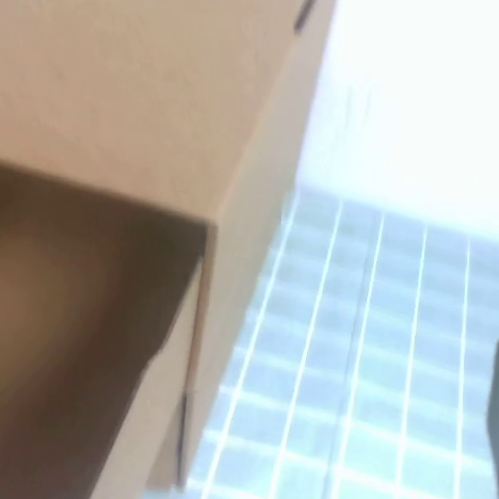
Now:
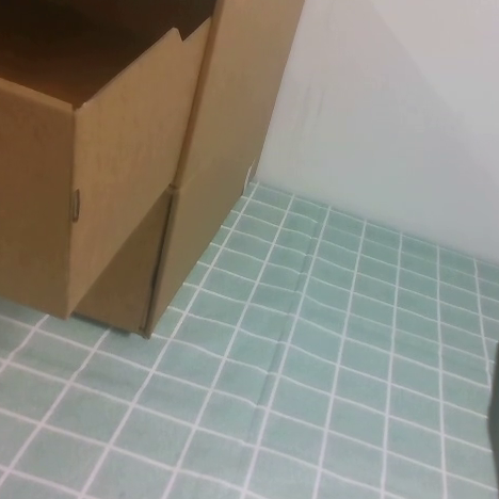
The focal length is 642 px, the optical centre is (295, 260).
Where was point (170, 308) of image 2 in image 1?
[206, 433]
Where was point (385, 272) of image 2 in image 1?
[450, 318]
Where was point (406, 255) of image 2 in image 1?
[475, 279]
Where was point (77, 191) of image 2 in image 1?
out of view
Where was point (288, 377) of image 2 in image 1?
out of view
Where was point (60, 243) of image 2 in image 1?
out of view
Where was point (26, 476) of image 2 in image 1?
out of view
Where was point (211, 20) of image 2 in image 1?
[199, 264]
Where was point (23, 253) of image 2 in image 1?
out of view
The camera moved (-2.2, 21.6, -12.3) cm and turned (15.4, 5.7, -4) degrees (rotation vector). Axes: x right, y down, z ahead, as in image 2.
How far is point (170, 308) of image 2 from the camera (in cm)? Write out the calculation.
In image 1: (206, 433)
Lens distortion: small
Corrected for the turn = (206, 433) rotated by (-15.4, -5.7, 4) degrees = (104, 634)
Shift in y = 634 - 308 = 326 px
Pixels from centre = 634 - 260 = 374 px
Depth = (focal length × move down - pixels from centre × move ahead) / shift = (642 × 21.6 - 374 × (-12.3)) / 326 = (13867.2 - (-4600.2)) / 326 = 18467.4 / 326 = 56.6 cm
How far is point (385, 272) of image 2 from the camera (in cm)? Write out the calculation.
In image 1: (450, 318)
Lens distortion: small
Corrected for the turn = (450, 318) rotated by (-15.4, -5.7, 4) degrees = (380, 507)
Shift in y = 507 - 272 = 235 px
Pixels from centre = 507 - 260 = 247 px
Depth = (focal length × move down - pixels from centre × move ahead) / shift = (642 × 21.6 - 247 × (-12.3)) / 235 = (13867.2 - (-3038.1)) / 235 = 16905.3 / 235 = 71.9 cm
